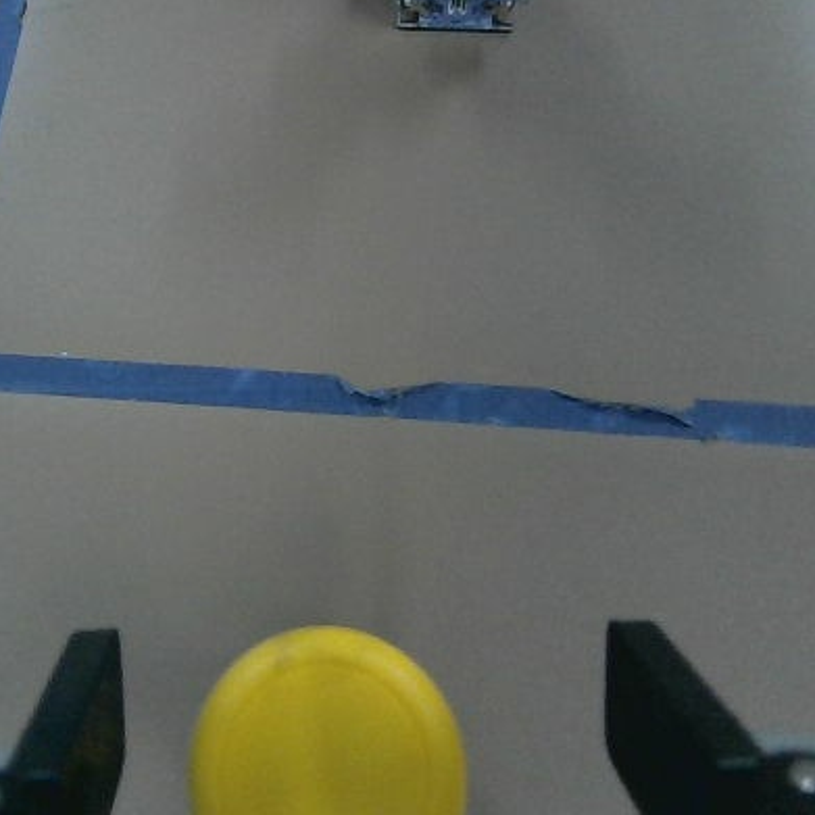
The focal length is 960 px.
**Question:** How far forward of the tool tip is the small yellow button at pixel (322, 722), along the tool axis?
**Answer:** Something like 8 mm.

